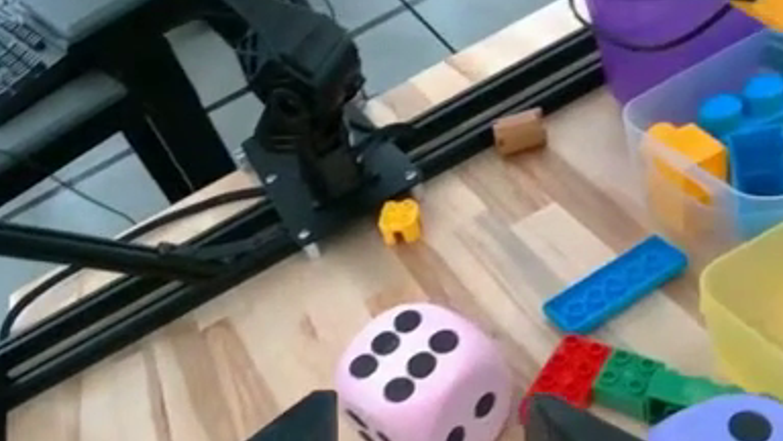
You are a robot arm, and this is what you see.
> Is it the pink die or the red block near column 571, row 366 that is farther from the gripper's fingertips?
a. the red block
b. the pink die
a
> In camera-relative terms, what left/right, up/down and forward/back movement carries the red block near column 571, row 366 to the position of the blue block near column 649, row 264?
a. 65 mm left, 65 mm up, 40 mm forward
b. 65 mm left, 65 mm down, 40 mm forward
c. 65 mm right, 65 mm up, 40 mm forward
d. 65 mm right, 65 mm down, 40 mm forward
c
